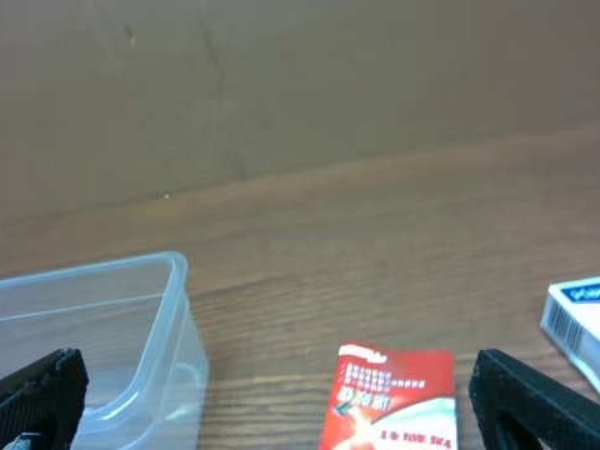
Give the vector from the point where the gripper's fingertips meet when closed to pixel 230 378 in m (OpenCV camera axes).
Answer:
(-0.047, 0.083, 0.213)

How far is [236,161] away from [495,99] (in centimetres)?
37.2

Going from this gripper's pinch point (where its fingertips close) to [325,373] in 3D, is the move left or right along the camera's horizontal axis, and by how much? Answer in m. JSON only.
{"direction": "right", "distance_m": 0.025}

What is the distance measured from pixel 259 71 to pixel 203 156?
0.494ft

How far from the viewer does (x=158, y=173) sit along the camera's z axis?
2.014 feet

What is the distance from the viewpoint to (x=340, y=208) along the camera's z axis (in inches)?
19.59

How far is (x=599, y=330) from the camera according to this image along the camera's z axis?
24.6 centimetres

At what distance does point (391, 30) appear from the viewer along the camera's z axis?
0.522 metres

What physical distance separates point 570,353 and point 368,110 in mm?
396

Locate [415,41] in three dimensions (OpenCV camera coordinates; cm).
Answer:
(14.8, -23.6, 52.9)

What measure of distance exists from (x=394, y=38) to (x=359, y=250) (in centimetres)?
29.3

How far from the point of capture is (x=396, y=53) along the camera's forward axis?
21.10 inches

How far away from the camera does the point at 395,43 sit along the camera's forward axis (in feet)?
1.738

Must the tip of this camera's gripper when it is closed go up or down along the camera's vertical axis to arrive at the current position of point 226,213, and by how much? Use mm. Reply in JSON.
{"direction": "up", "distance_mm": 51}

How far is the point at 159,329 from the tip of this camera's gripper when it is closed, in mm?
146

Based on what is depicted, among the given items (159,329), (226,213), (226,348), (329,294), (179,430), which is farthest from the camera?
(226,213)

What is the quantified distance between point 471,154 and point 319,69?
232 mm

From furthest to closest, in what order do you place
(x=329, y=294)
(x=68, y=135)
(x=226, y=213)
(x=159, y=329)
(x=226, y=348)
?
(x=68, y=135) > (x=226, y=213) > (x=329, y=294) > (x=226, y=348) > (x=159, y=329)

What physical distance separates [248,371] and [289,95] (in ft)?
1.262

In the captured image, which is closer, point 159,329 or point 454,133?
point 159,329

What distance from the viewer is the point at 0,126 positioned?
569mm

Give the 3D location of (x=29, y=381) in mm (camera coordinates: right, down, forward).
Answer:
(-51, 30, 73)

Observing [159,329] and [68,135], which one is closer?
[159,329]

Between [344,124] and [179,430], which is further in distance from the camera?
[344,124]

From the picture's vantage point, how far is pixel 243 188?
602 mm

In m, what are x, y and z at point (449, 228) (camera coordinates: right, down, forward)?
(0.151, 0.003, 0.422)

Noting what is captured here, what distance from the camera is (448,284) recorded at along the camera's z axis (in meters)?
0.353
